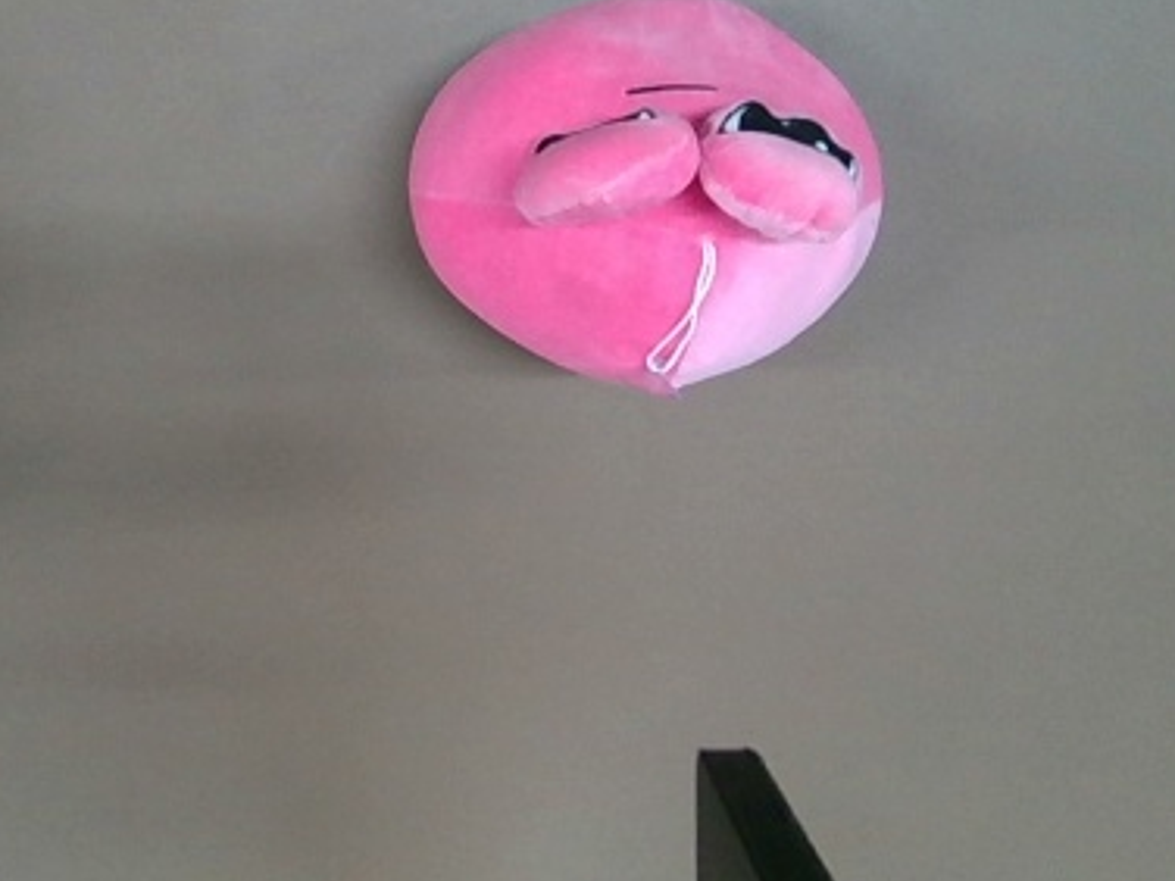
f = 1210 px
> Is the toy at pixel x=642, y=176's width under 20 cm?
Yes.
